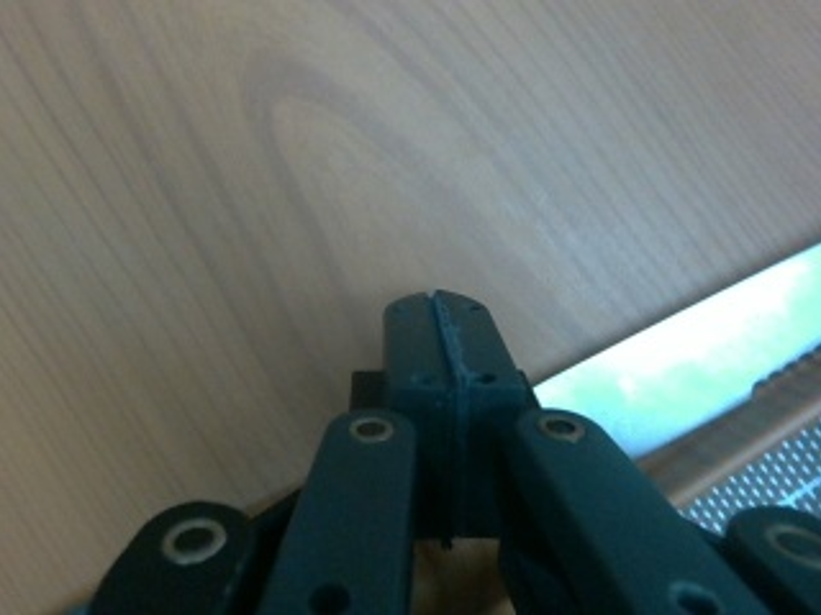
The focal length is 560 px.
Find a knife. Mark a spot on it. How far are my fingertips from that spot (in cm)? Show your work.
Where the fingertips would meet: pixel (422, 339), depth: about 11.2 cm
Knife: pixel (681, 372), depth: about 10.4 cm
Forward = object depth - fingertip depth = 10.4 - 11.2 = -0.8 cm
Right of the fingertips: about 4.8 cm
Down from the fingertips: about 0.6 cm
Straight-line distance = sqrt(forward^2 + right^2 + down^2) = sqrt((-0.8)^2 + 4.8^2 + 0.6^2) = 4.9 cm
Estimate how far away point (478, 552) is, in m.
0.090
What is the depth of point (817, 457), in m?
0.105
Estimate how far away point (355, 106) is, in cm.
11.8
